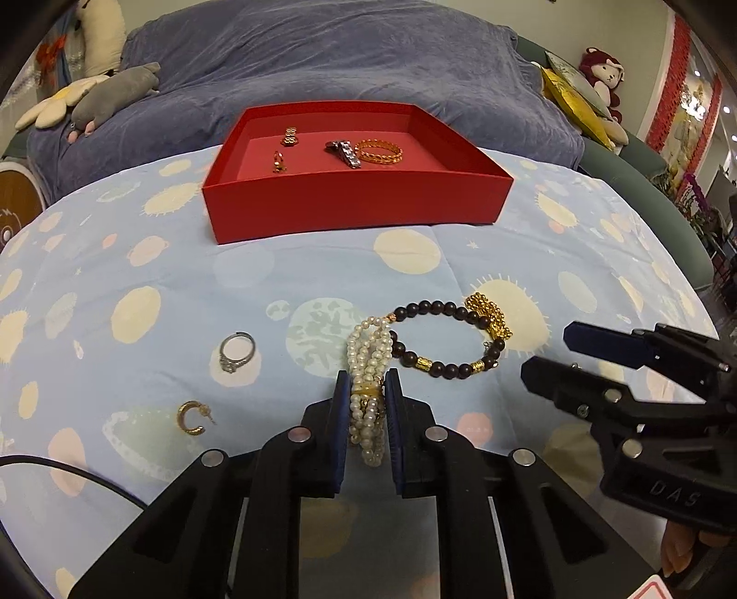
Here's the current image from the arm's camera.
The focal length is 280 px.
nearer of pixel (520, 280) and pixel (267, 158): Pixel (520, 280)
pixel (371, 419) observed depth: 11.3 cm
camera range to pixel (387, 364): 13.3 cm
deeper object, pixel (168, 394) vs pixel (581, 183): Pixel (581, 183)
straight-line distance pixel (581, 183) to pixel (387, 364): 55.0 cm
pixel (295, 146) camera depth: 30.0 cm
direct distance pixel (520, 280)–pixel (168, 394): 24.6 cm
